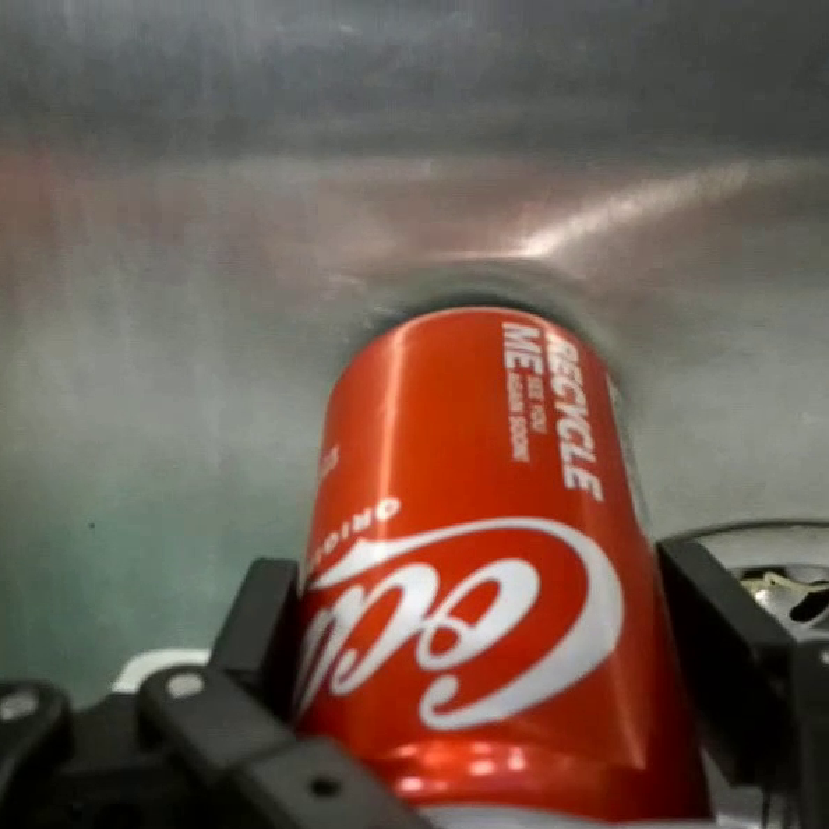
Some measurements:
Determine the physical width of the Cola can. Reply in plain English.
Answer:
I'd say 5.1cm.
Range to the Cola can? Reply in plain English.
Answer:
I'd estimate 15.2cm.
